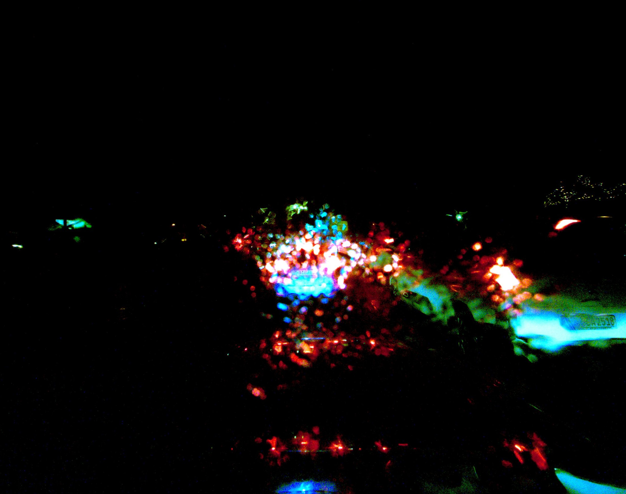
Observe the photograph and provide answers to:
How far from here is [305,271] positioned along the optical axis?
5.72 m

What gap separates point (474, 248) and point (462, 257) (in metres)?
0.31

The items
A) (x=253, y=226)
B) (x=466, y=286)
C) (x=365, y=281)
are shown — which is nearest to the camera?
(x=466, y=286)

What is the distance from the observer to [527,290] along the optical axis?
256cm

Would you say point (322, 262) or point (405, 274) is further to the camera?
point (322, 262)

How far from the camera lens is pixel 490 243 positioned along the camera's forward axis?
2790 millimetres

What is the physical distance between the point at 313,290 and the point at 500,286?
369 centimetres

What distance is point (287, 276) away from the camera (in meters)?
5.76

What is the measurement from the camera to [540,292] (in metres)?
2.55

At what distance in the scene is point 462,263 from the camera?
328 cm

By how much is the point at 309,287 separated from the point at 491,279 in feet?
11.9

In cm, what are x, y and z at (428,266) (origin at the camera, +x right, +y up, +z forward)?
(200, -33, 423)

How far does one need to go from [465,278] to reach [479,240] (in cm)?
52

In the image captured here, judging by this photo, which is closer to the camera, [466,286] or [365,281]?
[466,286]

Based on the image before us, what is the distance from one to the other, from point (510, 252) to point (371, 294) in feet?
16.4

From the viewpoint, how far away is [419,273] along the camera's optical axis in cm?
454

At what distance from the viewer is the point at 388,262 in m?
9.77

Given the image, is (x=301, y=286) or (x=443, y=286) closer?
(x=443, y=286)

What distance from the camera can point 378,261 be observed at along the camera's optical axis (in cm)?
985

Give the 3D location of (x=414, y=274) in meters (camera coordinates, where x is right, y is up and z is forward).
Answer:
(1.96, -0.53, 4.72)

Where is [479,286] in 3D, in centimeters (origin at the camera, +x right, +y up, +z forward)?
(192, -45, 280)

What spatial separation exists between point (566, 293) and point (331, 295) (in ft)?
12.8

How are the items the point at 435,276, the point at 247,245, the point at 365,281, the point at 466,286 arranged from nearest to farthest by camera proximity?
the point at 466,286
the point at 435,276
the point at 365,281
the point at 247,245
